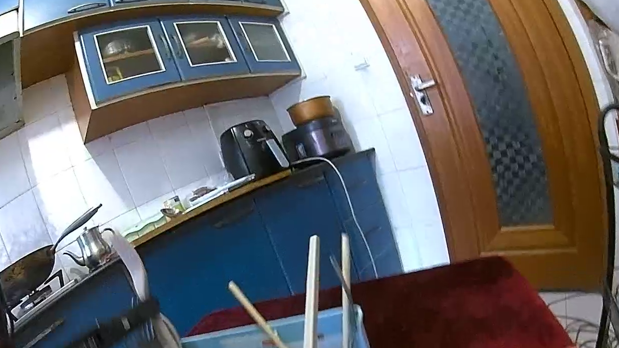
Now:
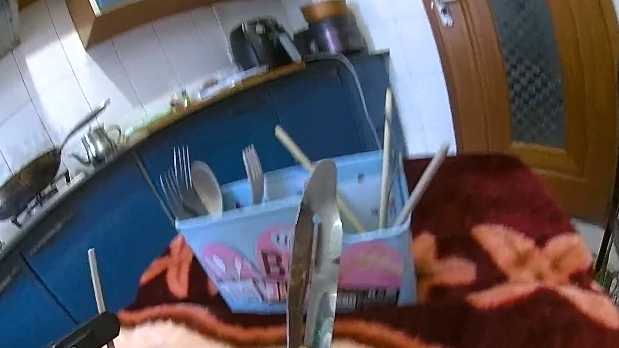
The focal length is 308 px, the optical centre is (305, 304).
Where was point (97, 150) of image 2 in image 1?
[92, 251]
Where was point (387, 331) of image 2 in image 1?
out of view
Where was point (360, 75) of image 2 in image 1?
[346, 178]
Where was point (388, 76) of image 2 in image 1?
[375, 175]
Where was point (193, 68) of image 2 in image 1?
[186, 172]
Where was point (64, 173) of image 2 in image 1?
[58, 272]
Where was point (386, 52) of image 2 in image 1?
[371, 149]
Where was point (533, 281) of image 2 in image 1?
out of view
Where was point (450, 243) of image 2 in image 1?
out of view
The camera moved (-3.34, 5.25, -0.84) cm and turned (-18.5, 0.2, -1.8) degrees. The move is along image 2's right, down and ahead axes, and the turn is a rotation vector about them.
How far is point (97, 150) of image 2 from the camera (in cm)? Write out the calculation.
Same point in image 1: (92, 251)
Lens distortion: too large to triangulate
Estimated depth ≈ 83.0 cm
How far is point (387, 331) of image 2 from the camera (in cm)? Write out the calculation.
Same point in image 1: out of view, so can't triangulate
Estimated depth ≈ 22.4 cm
